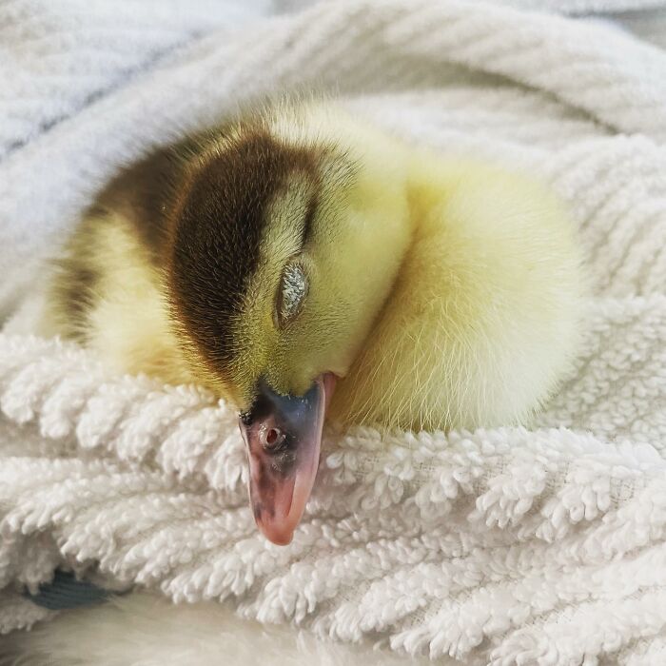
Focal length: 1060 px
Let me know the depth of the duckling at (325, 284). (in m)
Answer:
~0.126 meters
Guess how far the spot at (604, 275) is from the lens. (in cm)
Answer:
~15.0 centimeters
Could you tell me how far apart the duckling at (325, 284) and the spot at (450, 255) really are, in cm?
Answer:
~1.6 centimeters
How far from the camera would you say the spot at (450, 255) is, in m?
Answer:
~0.130 meters
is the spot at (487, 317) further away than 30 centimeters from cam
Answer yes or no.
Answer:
No
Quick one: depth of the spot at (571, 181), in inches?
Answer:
~6.2 inches
